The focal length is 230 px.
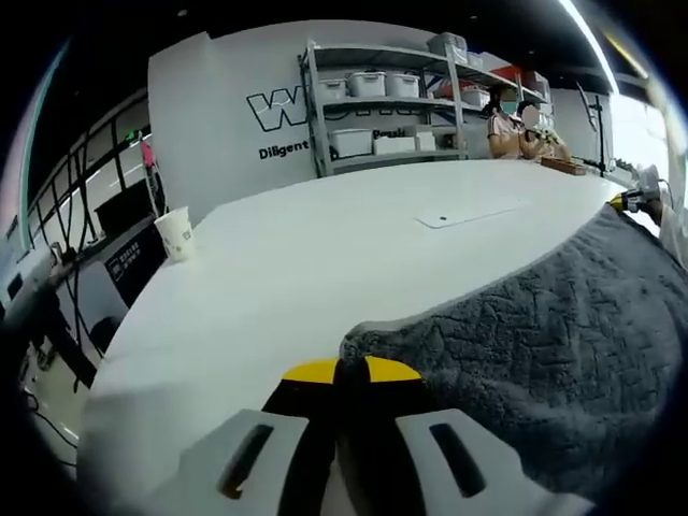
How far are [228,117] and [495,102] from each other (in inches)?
95.81

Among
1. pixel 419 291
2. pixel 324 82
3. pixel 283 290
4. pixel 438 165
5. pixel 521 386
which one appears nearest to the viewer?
pixel 521 386

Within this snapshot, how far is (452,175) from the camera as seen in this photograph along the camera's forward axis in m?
0.59

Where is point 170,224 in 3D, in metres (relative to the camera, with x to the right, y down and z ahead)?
(-0.298, -0.057, 0.292)

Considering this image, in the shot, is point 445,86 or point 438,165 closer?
point 438,165

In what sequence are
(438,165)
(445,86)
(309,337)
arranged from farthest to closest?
(445,86) > (438,165) > (309,337)

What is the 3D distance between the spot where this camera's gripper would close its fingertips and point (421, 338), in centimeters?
4.8

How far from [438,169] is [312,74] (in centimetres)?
148.6

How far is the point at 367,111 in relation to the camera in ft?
7.30

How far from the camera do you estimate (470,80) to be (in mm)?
2138

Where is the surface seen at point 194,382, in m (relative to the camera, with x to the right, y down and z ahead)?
(-0.112, 0.090, 0.118)

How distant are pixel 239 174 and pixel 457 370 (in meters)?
2.52

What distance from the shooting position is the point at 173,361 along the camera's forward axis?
5.28 inches

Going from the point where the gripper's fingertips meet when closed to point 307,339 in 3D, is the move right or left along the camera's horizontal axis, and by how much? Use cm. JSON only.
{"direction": "left", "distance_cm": 2.6}

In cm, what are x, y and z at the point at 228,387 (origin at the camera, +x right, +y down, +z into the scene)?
(-7.9, 8.5, 11.7)

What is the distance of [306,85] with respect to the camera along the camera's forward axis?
73.07 inches

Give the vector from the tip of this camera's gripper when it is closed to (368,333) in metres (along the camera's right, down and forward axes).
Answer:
(0.015, -0.004, 0.009)

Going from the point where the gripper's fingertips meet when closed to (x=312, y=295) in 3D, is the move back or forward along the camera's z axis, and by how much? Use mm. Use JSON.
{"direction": "forward", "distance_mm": 73}

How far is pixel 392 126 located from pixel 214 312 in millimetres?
2832

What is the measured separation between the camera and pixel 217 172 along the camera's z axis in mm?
1993

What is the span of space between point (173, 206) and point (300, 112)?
5.617 ft

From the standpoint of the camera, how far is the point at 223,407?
0.336 ft

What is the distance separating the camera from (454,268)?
199 millimetres

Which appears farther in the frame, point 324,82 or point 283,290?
point 324,82

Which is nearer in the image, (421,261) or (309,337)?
(309,337)

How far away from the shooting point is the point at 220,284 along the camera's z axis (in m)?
0.23

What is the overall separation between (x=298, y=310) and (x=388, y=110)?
2.82 metres
